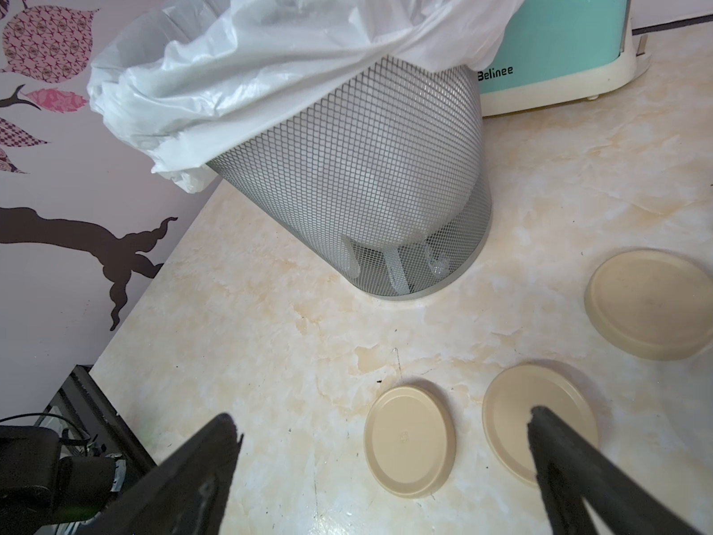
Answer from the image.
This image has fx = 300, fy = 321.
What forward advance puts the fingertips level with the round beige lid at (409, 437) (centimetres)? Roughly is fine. 12 centimetres.
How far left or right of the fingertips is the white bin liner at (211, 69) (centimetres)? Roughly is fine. 7 centimetres to the left.
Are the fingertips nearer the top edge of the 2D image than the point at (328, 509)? Yes.
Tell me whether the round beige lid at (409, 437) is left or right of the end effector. Right.
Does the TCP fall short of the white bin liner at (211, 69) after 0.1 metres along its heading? No.
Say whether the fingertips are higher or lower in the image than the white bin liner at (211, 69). Lower.
